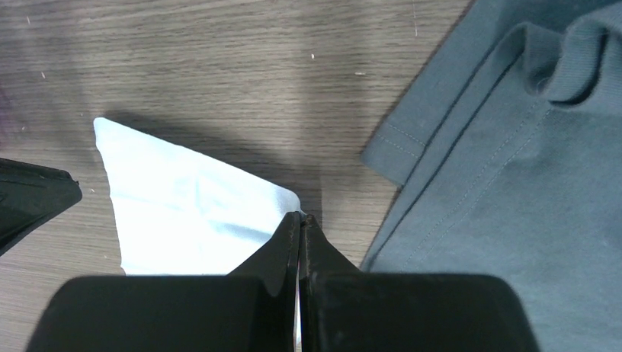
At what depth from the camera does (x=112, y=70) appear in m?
0.167

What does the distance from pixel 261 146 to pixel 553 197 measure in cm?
12.8

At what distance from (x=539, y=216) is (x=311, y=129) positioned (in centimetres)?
10.4

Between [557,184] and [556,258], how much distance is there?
0.035 meters

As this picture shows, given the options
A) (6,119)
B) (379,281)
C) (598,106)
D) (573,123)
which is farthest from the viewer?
(6,119)

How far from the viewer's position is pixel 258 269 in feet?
0.274

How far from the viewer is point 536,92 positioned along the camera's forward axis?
0.338 ft

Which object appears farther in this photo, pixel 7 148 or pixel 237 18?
pixel 7 148

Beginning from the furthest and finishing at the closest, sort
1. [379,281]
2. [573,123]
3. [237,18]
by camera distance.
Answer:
[237,18] → [573,123] → [379,281]

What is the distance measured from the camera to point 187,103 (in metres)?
0.165

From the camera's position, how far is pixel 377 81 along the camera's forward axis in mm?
141

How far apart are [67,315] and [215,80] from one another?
0.463ft

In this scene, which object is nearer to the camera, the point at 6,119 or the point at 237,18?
the point at 237,18

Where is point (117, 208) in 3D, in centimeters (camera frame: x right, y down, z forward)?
(-12.2, 2.0, 20.3)

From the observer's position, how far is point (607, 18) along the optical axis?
8.7 cm

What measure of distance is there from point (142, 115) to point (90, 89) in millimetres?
32

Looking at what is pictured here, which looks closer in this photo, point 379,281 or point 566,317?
point 379,281

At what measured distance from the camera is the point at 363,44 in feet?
0.449

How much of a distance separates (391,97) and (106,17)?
0.140 m

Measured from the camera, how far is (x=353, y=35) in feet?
0.447

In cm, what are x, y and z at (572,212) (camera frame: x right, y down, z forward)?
(10.4, 1.5, 13.1)

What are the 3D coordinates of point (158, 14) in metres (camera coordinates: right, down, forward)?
(-0.070, -0.074, 0.150)

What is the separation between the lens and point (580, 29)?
91 mm
